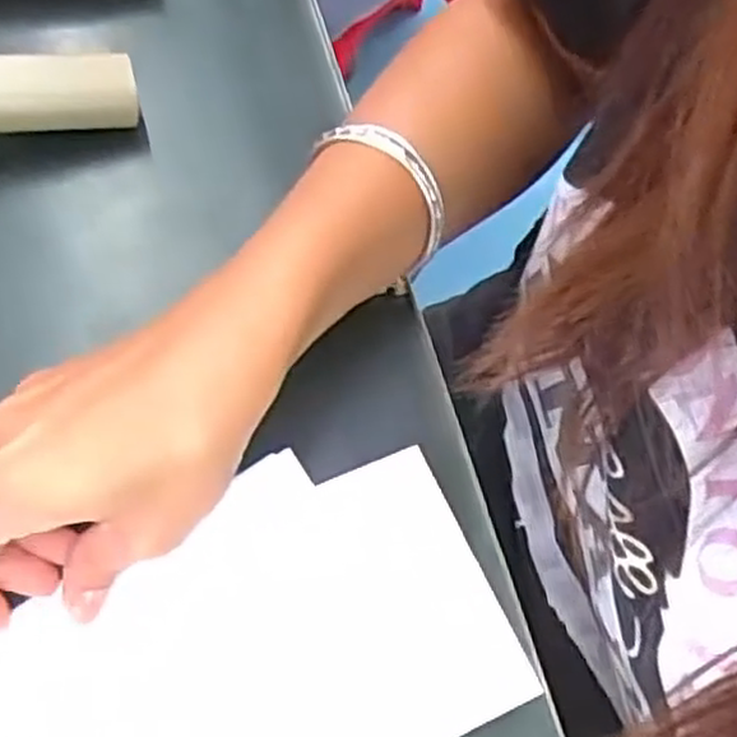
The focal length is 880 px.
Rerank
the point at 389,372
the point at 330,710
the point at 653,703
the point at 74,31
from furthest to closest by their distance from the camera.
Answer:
the point at 74,31 > the point at 389,372 > the point at 330,710 > the point at 653,703

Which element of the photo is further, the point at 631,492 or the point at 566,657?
the point at 566,657

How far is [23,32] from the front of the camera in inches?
16.29

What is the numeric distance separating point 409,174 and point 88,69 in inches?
6.13

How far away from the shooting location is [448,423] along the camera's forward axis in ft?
1.199

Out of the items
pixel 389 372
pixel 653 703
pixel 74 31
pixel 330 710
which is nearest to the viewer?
pixel 653 703

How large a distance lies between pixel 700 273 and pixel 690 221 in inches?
0.57

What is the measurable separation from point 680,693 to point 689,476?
2.25 inches

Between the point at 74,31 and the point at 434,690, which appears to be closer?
the point at 434,690

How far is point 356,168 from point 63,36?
19.7 cm

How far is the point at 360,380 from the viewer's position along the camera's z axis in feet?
1.180

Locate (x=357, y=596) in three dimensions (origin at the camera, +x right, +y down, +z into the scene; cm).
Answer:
(-0.4, 8.4, 32.7)

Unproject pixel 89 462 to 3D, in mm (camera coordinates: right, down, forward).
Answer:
(-82, 28, 254)

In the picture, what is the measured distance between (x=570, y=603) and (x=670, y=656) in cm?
11.1

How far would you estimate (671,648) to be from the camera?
0.245 meters

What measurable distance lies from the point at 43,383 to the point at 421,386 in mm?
154

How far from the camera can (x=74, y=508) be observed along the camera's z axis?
0.258m

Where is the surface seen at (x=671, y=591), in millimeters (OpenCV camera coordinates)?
(83, 61, 248)

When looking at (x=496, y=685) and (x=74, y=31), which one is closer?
(x=496, y=685)

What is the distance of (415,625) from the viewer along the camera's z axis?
1.068 feet

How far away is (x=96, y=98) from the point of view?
369mm

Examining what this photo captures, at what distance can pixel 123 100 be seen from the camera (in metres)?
0.374

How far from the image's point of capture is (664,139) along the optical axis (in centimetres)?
21.3
